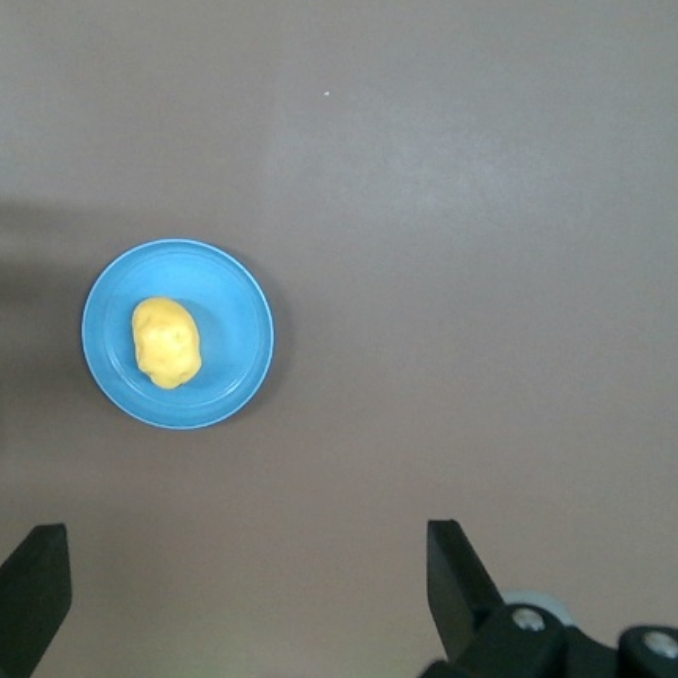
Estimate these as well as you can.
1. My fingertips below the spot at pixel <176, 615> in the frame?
no
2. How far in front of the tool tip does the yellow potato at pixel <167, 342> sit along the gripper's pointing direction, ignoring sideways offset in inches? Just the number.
16.9
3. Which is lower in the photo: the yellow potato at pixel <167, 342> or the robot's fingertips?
the robot's fingertips
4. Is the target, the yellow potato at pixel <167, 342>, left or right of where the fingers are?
left
